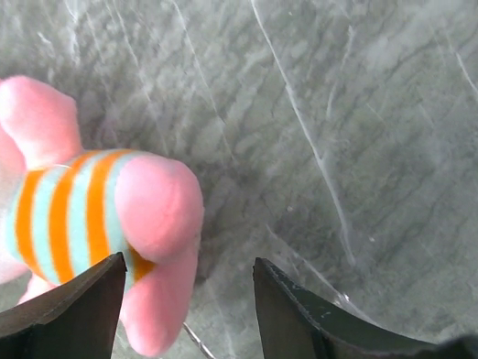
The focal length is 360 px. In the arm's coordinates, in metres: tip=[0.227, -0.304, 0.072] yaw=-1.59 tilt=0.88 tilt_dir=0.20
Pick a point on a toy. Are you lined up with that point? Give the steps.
Toy: pixel (12, 201)
Going straight down, the gripper lands at: (199, 259)
Offset right in the image ≈ -0.077 m
Offset up in the image ≈ 0.026 m
Image right, in the arm's axes = (cos(yaw), sin(yaw)) = (cos(-1.59), sin(-1.59)) = (-0.019, -1.000)
Image up, in the arm's axes = (-sin(yaw), cos(yaw)) = (1.000, -0.019)
Move = offset right * image right + offset up * image up = -0.077 * (-0.019, -1.000) + 0.026 * (1.000, -0.019) = (0.027, 0.077) m
New position = tip + move = (0.227, -0.304) + (0.027, 0.077) = (0.254, -0.227) m
Distance to move = sqrt(0.027^2 + 0.077^2) = 0.082 m
Lined up (within 0.02 m)? 0.082 >= 0.02, so no
